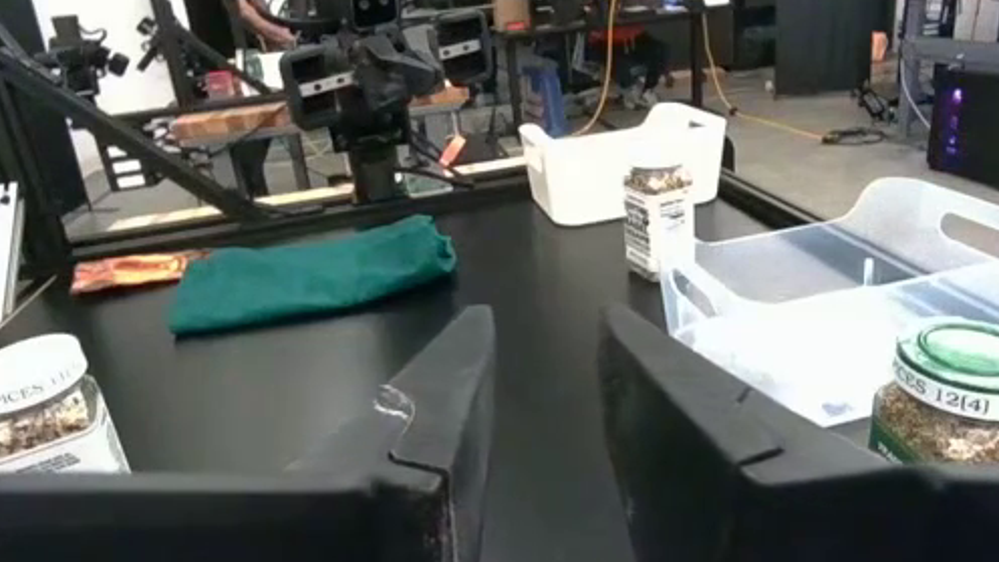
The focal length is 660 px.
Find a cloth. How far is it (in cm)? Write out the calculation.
Location: (246, 289)
Edges: (174, 299), (452, 250)
Size in pixels = √((452 − 174)² + (299 − 250)²) = 282 px
Real size ≈ 24.7 cm
Depth = focal length × real size / size in pixels = 660 × 24.7 / 282 = 57.8 cm
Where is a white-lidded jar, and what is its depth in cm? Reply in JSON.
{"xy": [31, 391], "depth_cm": 27.8}
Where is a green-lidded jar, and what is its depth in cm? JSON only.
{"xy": [967, 399], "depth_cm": 20.7}
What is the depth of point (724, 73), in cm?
474.7
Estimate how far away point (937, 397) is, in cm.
21.4
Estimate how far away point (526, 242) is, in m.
0.647
